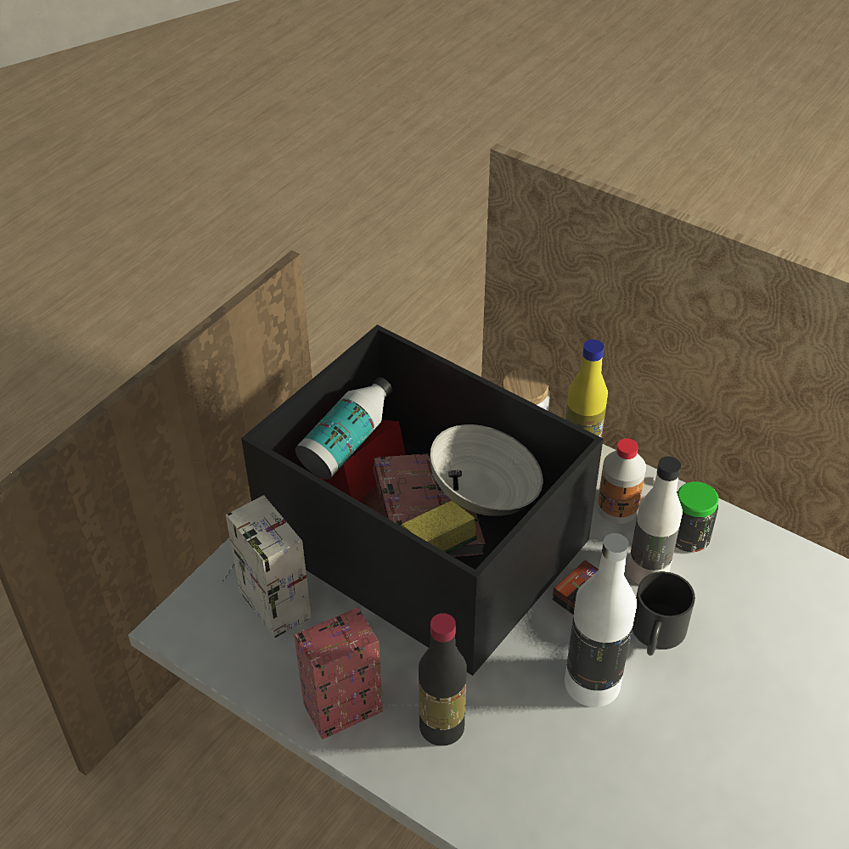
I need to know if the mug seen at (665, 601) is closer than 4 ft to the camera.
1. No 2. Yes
1
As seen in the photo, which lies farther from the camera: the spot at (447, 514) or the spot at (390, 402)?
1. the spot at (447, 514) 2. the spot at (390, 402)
2
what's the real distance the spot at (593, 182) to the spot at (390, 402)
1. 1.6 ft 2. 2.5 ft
1
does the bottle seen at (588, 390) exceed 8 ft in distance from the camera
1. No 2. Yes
1
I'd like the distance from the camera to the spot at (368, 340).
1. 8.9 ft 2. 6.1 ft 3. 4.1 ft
2
